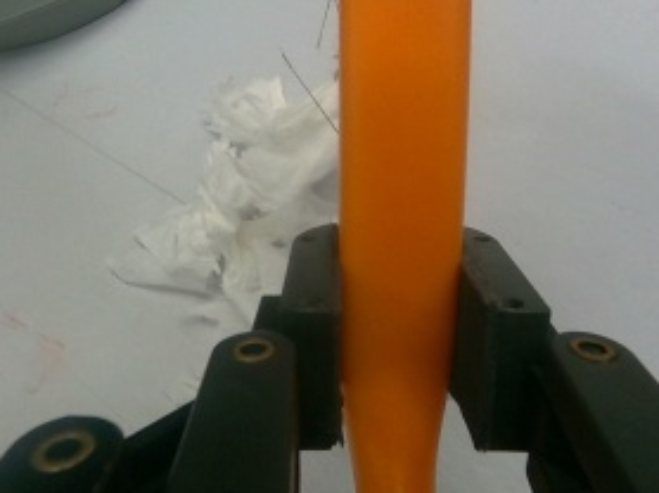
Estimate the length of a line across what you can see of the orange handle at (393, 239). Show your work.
Actual size ≈ 2.1 cm
Endpoints: (342, 239), (461, 239)
Size in pixels = 461 − 342 = 119 px
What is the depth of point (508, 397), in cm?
7.7
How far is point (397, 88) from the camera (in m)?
0.084
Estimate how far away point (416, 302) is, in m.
0.089
